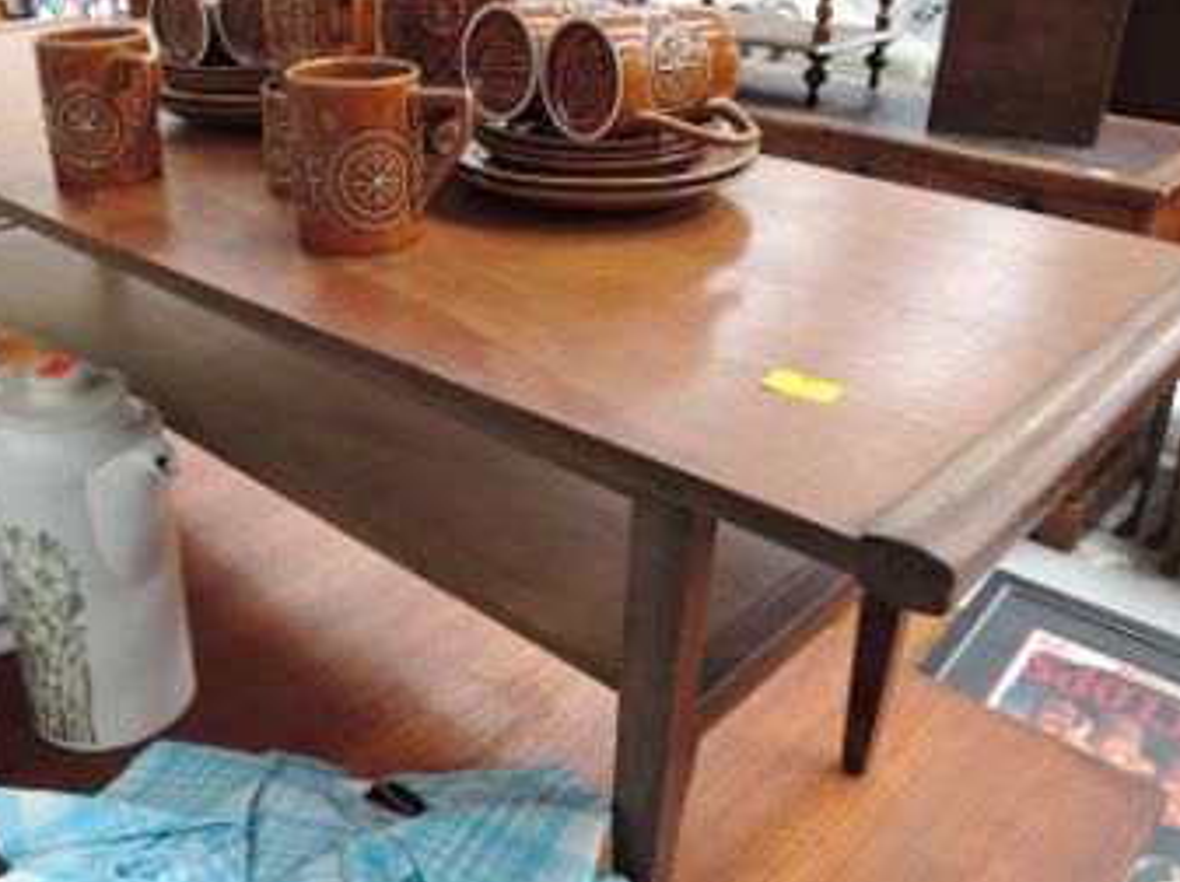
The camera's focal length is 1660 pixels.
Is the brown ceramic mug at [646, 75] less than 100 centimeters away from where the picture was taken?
yes

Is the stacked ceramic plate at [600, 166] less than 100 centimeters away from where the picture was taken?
yes

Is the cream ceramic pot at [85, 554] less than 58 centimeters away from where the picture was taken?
no

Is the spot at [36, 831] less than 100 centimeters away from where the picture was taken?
yes

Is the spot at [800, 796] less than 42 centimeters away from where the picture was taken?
no

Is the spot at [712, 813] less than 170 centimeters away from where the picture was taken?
yes

